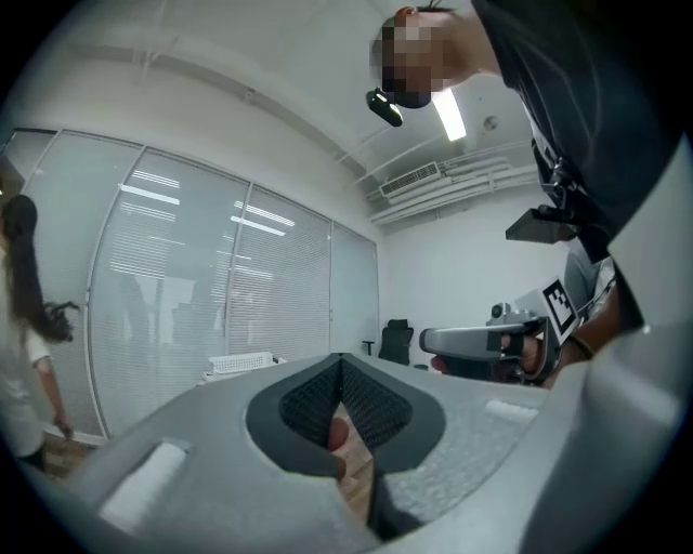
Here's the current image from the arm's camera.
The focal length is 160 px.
### Next, the distance between point 366,223 and point 351,266. Answer in m. Tell me briefly.
roughly 0.98 metres

### Assess if point 222,206 is at a larger distance from the camera than point 284,218.
No.

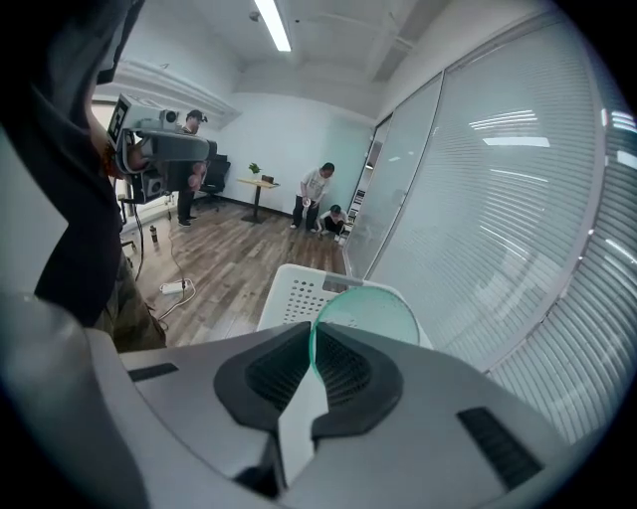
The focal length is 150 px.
### Next, the distance between point 305,172 and point 223,187. Answer in m. Tell me briefly.
roughly 1.78 metres

### Assess if point 312,254 is at a larger distance from the camera than point 305,172.
No.

